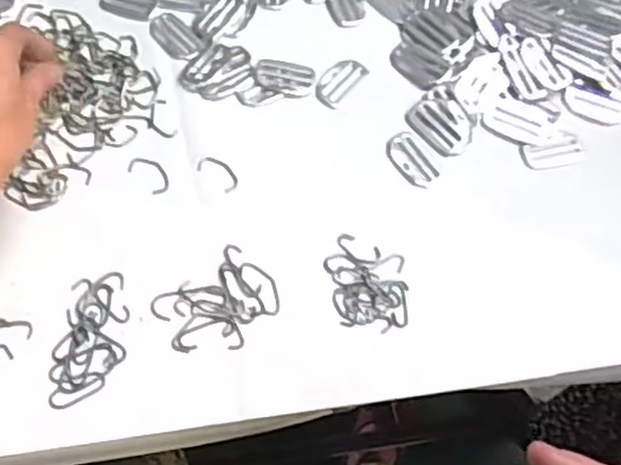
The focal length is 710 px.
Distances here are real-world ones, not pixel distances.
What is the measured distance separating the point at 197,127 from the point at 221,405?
21.0cm

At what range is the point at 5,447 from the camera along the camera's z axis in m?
0.426

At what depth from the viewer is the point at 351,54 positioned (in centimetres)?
58.6

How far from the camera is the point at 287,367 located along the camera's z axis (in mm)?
472

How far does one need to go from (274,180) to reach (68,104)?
6.61 inches

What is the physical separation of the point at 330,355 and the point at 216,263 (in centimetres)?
10.1

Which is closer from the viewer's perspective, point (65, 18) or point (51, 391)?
point (51, 391)

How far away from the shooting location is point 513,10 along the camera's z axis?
23.86 inches

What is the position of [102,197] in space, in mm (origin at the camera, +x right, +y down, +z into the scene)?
(-152, -25, 503)

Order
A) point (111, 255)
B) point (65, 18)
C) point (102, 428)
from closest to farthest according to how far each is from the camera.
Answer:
1. point (102, 428)
2. point (111, 255)
3. point (65, 18)

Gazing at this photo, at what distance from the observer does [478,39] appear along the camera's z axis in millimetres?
597

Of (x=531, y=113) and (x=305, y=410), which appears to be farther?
(x=531, y=113)

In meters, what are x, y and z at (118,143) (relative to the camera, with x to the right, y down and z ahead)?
(-0.145, -0.067, 0.522)

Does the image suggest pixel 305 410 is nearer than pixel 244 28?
Yes

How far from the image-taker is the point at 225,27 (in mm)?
573

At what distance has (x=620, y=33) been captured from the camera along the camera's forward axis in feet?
2.007

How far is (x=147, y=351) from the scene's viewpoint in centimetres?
46.4

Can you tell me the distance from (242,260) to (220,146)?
9.4 cm

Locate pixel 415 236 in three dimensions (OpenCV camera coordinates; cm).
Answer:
(7.4, 0.4, 53.2)

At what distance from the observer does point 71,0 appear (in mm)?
566

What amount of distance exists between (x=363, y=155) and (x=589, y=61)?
0.629 ft

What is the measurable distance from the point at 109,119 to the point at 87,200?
0.227 feet

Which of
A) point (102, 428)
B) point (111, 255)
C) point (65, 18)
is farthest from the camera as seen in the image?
point (65, 18)
